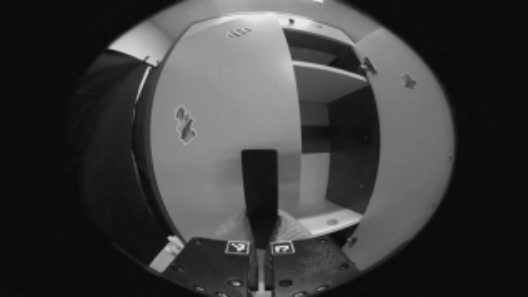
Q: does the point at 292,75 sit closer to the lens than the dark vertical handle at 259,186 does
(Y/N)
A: N.
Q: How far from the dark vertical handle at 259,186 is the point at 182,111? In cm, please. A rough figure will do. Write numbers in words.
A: Seventeen centimetres.
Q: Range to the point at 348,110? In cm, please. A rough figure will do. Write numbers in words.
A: Thirty-four centimetres.
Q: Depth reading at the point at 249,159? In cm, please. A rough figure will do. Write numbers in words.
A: Eleven centimetres.
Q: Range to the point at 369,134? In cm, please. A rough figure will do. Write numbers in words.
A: Twenty-six centimetres.
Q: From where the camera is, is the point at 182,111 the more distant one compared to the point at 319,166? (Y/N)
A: N.
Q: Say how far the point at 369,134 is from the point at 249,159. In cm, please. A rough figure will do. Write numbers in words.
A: Thirty-two centimetres.
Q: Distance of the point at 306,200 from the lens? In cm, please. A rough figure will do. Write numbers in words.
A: Fifty-two centimetres.
